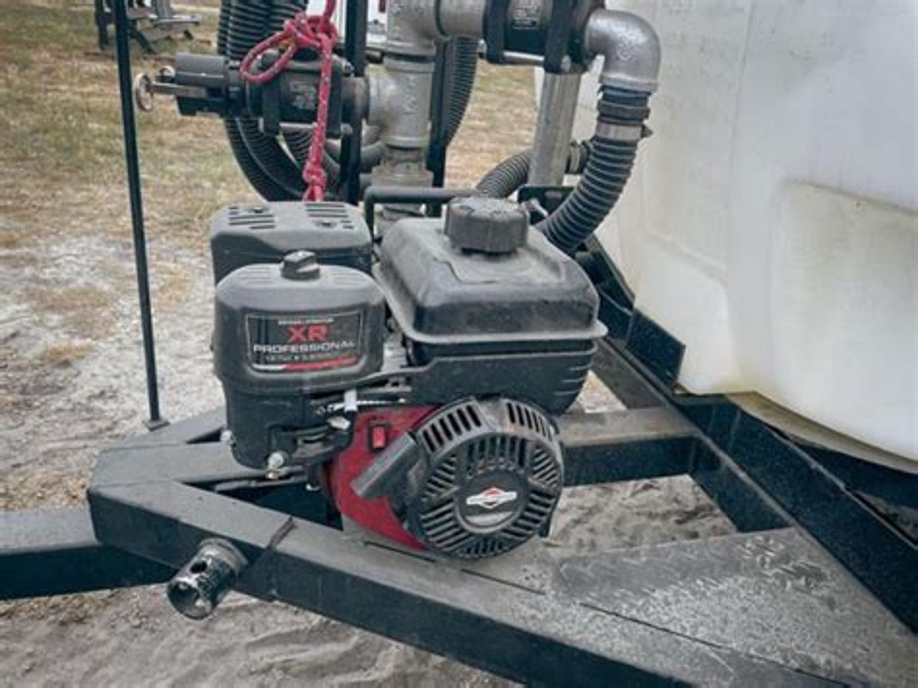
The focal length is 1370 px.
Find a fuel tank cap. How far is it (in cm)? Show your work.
Position in the image: (487, 225)
Opposite edges: (446, 219), (527, 229)
Apparent span = √((527 - 446)² + (229 - 219)²) = 82 px
Actual span ≈ 7.3 cm
Depth = focal length × actual span / apparent span = 1370 × 7.3 / 82 = 122.0 cm
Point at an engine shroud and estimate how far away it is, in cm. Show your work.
Position in the image: (483, 477)
Opposite edges: (417, 537), (547, 417)
Apparent span = √((547 - 417)² + (537 - 417)²) = 177 px
Actual span ≈ 15.3 cm
Depth = focal length × actual span / apparent span = 1370 × 15.3 / 177 = 118.4 cm
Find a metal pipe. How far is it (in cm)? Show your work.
Position in the image: (554, 128)
Opposite edges: (543, 185), (564, 74)
Apparent span = √((564 - 543)² + (185 - 74)²) = 113 px
Actual span ≈ 13.3 cm
Depth = focal length × actual span / apparent span = 1370 × 13.3 / 113 = 161.2 cm
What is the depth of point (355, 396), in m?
1.159
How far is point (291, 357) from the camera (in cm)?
111.6
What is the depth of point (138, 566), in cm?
130.1
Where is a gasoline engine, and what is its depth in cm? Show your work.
Position in the image: (407, 365)
Opposite edges: (214, 252), (562, 454)
Apparent span = √((562 - 214)² + (454 - 252)²) = 402 px
Actual span ≈ 34.8 cm
Depth = focal length × actual span / apparent span = 1370 × 34.8 / 402 = 118.6 cm
